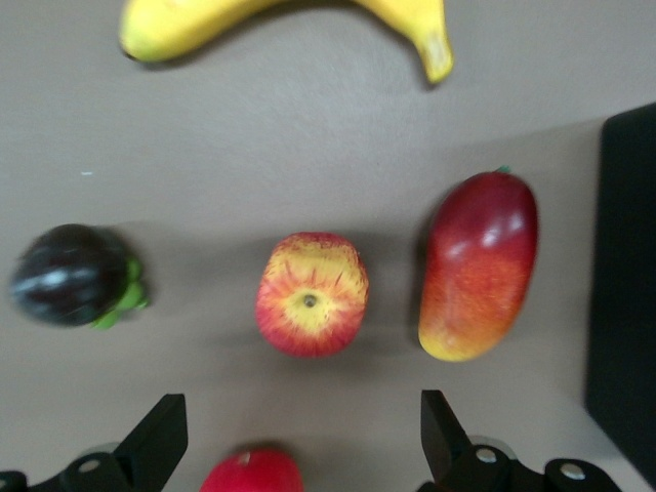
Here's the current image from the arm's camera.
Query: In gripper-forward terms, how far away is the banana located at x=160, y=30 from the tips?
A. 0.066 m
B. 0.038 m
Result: A
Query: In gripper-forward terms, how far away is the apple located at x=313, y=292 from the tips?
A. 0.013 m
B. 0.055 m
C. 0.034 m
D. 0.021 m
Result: B
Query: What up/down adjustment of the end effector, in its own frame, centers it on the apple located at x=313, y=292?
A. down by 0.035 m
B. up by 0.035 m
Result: B
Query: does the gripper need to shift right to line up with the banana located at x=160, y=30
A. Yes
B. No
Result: B
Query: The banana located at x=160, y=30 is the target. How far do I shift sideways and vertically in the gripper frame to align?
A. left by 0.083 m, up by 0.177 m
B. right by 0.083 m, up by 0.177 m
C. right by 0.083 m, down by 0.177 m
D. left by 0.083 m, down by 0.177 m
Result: A
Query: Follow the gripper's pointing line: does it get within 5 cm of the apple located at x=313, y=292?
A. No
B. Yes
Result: B
